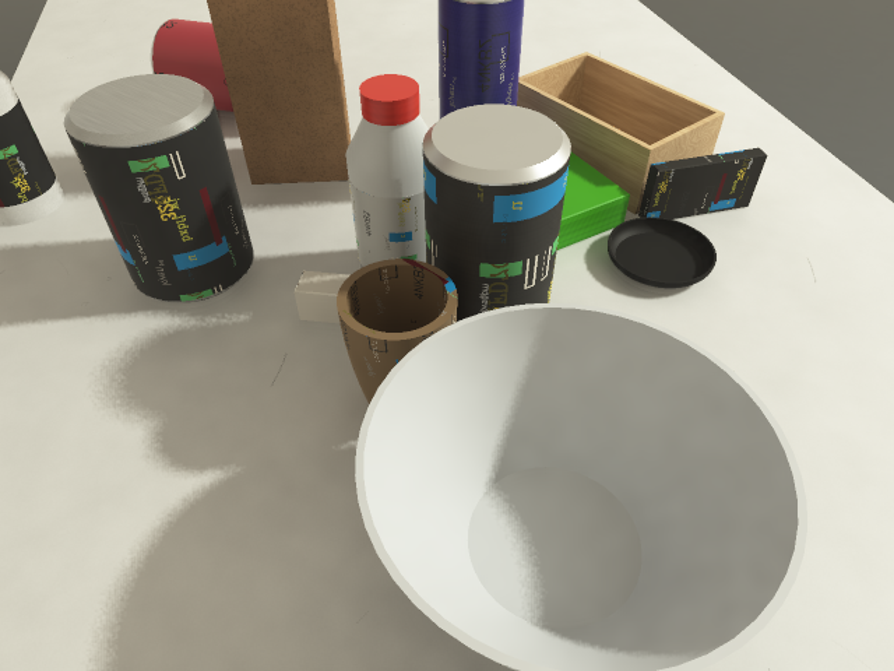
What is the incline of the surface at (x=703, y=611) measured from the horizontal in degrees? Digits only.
59
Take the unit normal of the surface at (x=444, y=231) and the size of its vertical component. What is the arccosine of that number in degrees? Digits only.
90
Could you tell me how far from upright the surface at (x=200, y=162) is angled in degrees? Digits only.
0
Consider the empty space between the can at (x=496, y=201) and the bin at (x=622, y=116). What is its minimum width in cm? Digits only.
12.2
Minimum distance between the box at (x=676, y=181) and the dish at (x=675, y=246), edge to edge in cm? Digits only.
0.6
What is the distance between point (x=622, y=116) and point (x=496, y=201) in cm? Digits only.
29.5
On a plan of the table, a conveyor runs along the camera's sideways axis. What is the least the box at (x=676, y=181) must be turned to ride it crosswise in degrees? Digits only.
76
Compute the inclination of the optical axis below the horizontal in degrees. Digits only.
45
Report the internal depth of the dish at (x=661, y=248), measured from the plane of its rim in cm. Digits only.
0.8
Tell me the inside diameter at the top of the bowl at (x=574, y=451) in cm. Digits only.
14.8
